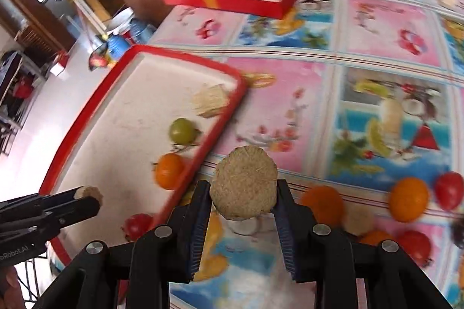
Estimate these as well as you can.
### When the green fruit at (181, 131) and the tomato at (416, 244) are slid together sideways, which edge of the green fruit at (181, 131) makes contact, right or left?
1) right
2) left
1

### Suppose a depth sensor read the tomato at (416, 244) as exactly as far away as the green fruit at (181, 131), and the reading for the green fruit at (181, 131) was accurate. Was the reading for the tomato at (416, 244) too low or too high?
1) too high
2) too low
1

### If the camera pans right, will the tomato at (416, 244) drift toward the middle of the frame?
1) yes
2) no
1

